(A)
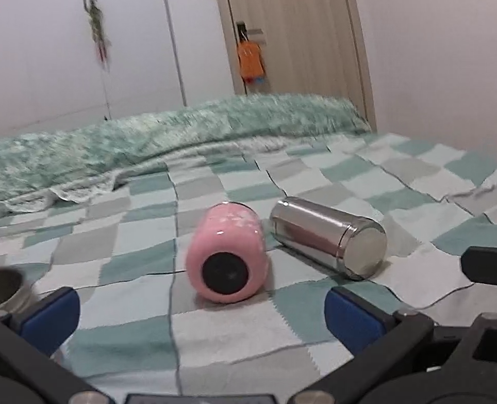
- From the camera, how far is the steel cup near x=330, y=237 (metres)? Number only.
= 0.396
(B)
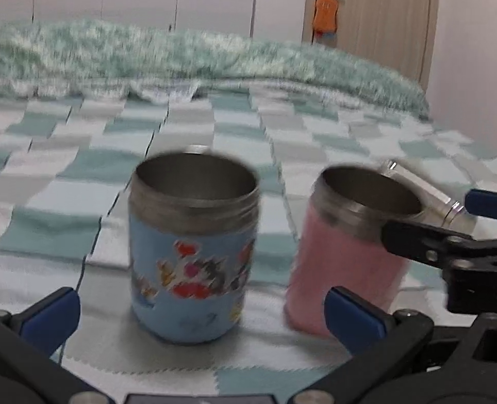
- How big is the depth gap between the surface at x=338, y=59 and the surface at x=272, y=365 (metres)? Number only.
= 0.897
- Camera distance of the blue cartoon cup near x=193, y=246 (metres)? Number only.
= 0.207
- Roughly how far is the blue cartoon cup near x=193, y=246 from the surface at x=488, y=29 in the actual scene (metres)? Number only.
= 2.330
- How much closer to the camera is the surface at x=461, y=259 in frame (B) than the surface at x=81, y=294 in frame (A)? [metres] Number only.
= 0.285
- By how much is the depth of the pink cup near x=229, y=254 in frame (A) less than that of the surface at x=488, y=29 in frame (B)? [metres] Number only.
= 1.381
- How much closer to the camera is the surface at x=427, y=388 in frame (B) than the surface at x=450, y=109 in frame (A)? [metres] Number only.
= 1.759
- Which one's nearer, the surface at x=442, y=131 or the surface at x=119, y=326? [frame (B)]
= surface at x=119, y=326
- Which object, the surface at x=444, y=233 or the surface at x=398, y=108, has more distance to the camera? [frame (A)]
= surface at x=398, y=108
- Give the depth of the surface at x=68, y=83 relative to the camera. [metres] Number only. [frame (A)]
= 1.974
